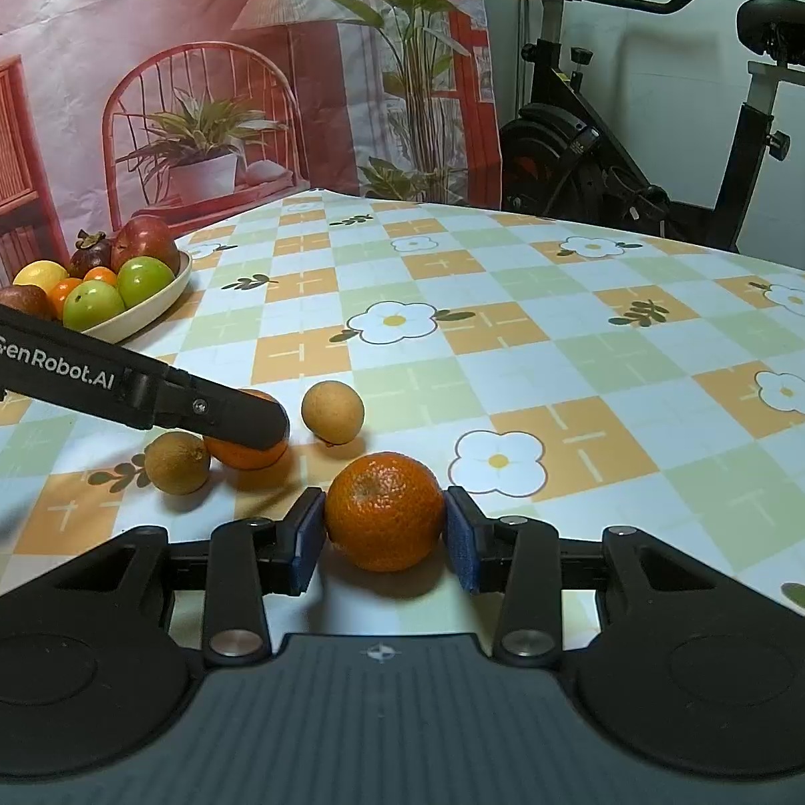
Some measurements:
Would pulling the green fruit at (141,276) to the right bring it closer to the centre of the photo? Yes.
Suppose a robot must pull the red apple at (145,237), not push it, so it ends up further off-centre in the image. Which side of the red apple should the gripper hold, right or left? Left.
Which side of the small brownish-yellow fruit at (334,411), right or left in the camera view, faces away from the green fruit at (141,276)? Right.
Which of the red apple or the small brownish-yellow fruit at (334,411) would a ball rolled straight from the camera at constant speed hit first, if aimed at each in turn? The small brownish-yellow fruit.
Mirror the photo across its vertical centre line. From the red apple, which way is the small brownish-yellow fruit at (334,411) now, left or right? Left.
